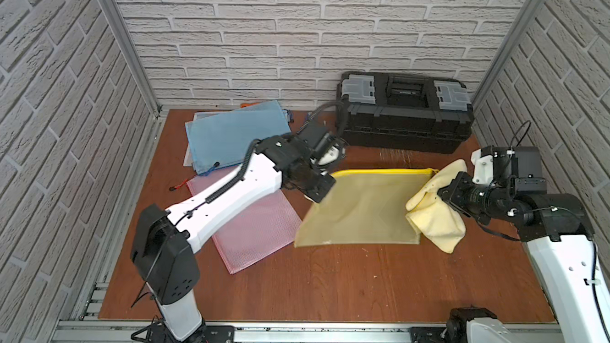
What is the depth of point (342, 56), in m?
1.099
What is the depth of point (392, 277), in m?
0.870
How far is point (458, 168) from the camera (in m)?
0.751
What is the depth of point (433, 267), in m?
0.870
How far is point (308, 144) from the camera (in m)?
0.618
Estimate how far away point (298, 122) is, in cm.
121.4
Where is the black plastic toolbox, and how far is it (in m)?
(411, 112), 0.990 m
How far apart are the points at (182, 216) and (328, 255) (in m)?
0.534
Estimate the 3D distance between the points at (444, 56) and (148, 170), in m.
1.037
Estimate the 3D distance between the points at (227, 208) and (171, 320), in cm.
25.3
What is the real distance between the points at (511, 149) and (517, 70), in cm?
64.1
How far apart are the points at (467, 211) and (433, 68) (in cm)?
64.2
